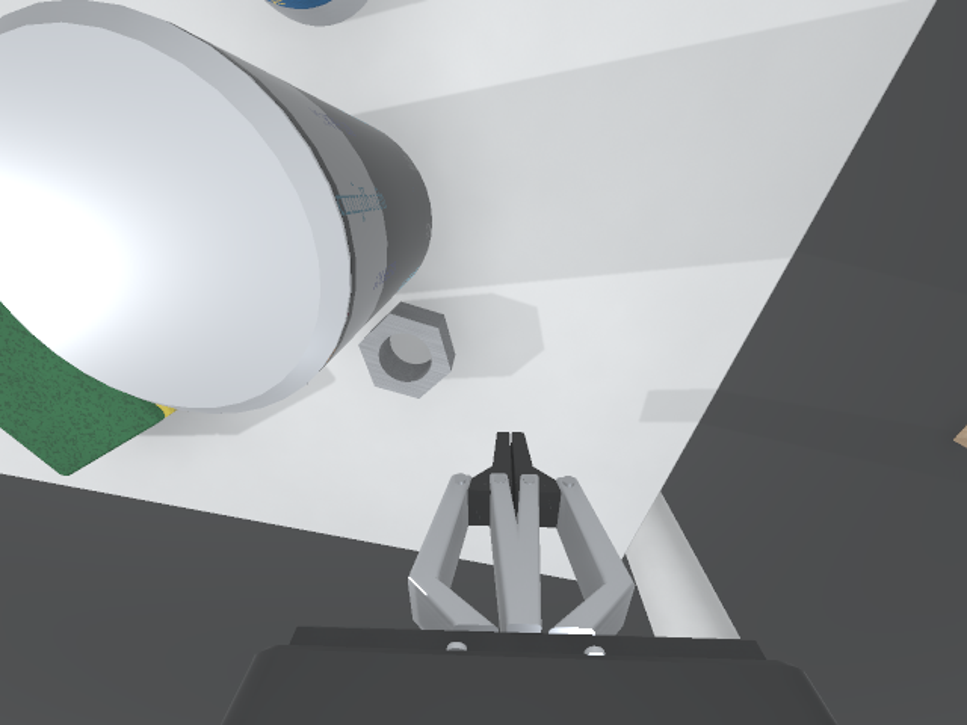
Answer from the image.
Measured only along the gripper's pointing direction, how far away from the fingertips is the nut located at (398, 369)? Reply in plain English. Answer: 1.0in along the approach axis.
Measured only along the gripper's pointing direction, how far away from the fingertips is the spot at (449, 2)? Reply in plain English. Answer: 1.6in along the approach axis.
Measured only along the gripper's pointing direction, how far away from the fingertips is the spot at (296, 79)? Reply in plain English. Answer: 1.6in along the approach axis.
